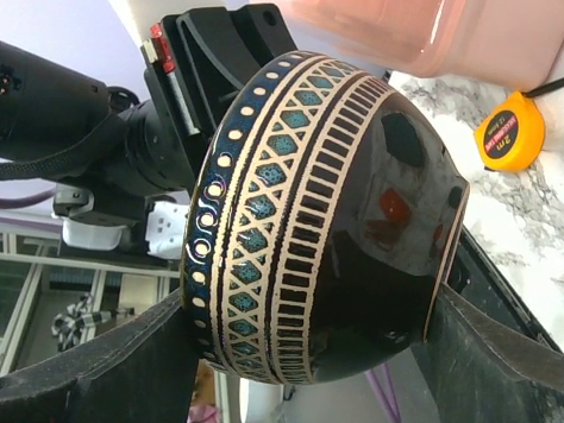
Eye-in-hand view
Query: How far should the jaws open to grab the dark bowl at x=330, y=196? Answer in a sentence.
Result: To grasp the dark bowl at x=330, y=196, the gripper must open about 72 mm.
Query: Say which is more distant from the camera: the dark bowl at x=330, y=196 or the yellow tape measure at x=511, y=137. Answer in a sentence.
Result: Comparing how far the dark bowl at x=330, y=196 and the yellow tape measure at x=511, y=137 are from the camera, the farther is the yellow tape measure.
